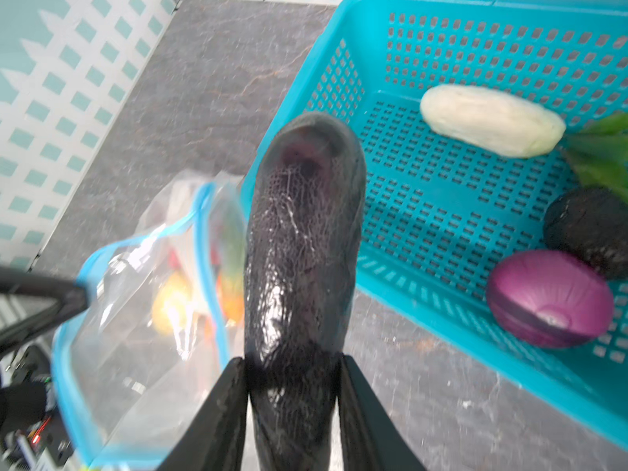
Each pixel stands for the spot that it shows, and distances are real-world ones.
measured distance the spot at <93, 212> to the spot at <268, 433>: 23 in.
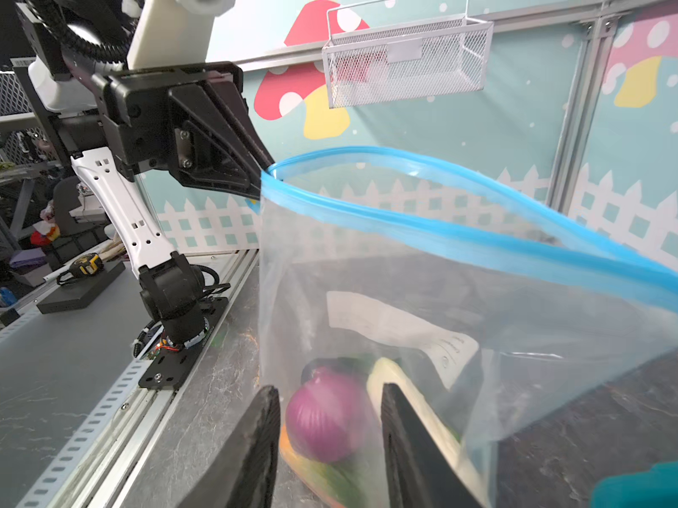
measured distance the spot at <212, 435> to the spot at <596, 426>: 18 in.
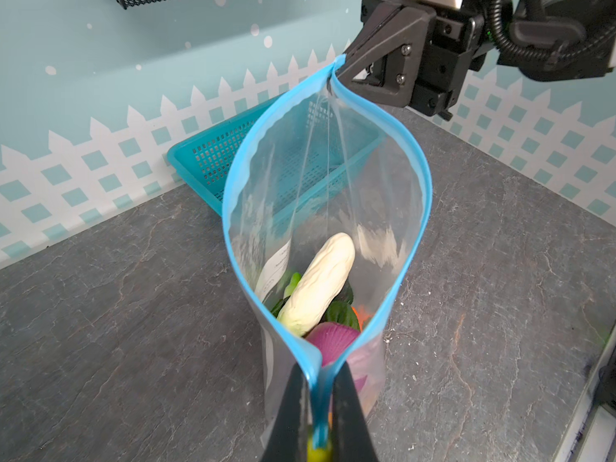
measured distance the spot at <434, 232> to the spot at <550, 384>: 10 in.
